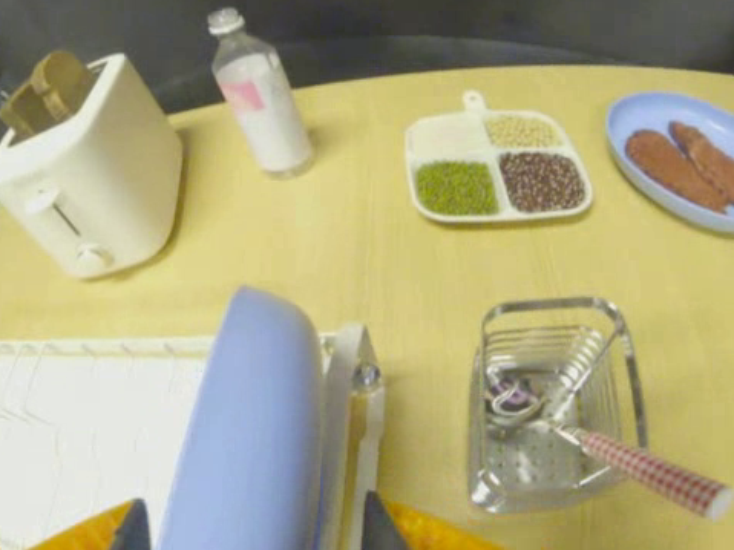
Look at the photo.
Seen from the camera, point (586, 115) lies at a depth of 20 inches.
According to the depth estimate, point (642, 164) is 17 inches from the camera.
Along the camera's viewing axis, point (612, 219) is 16 inches out.
